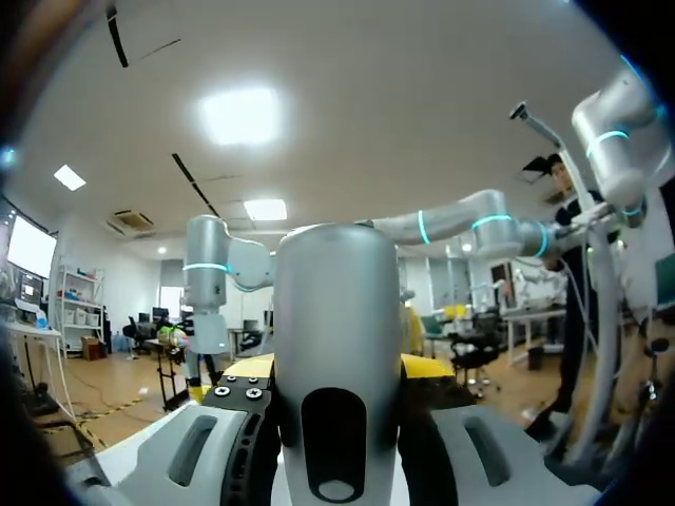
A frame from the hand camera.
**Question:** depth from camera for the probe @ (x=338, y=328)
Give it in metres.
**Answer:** 0.08 m.

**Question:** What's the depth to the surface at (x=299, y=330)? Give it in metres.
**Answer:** The camera is 0.08 m from the surface at (x=299, y=330).

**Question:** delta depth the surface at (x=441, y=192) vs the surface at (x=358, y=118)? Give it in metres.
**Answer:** About 1.27 m further away.

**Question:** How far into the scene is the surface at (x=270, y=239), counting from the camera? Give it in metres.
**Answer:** Maybe 4.22 m.

